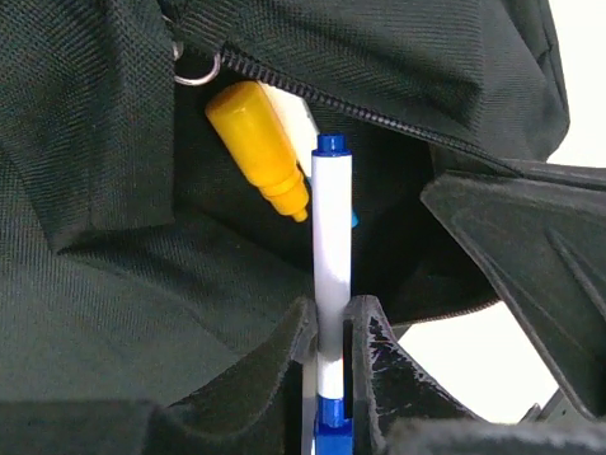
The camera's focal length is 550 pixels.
The actual distance between the marker at x=332, y=248 and the spot at pixel x=488, y=108 is close to 117 millimeters.
The camera's distance to the marker at x=332, y=248 comes out to 137 millimeters.
In terms of distance to the camera, between the spot at pixel x=192, y=266 and the spot at pixel x=379, y=387 the larger belongs to the spot at pixel x=192, y=266.
In camera coordinates, the spot at pixel x=488, y=108 has a depth of 215 millimeters.
The spot at pixel x=97, y=345 appears at a camera distance of 208 millimeters.
A string stretched from the spot at pixel x=531, y=33 to the spot at pixel x=184, y=212 would measure 198 millimeters.
Measured point to point, the spot at pixel x=97, y=345 and the spot at pixel x=281, y=234 are 79 millimeters apart.
The spot at pixel x=184, y=212 lies at roughly 195 millimeters from the camera.
